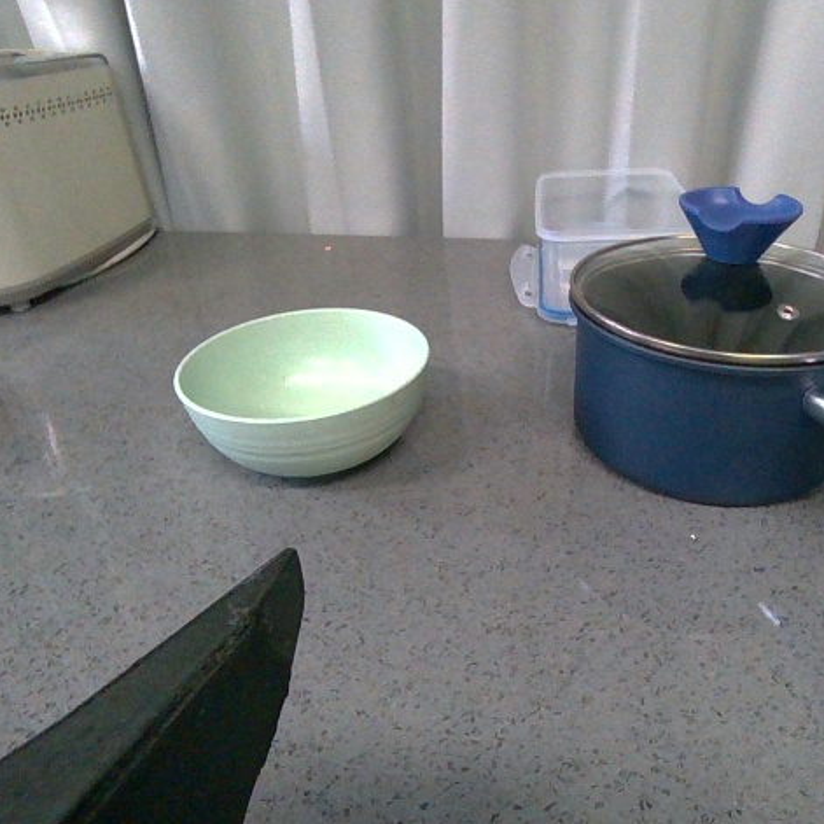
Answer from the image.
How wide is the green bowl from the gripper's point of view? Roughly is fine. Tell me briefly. The green bowl: about 119 mm.
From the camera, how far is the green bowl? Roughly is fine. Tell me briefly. Roughly 435 mm.
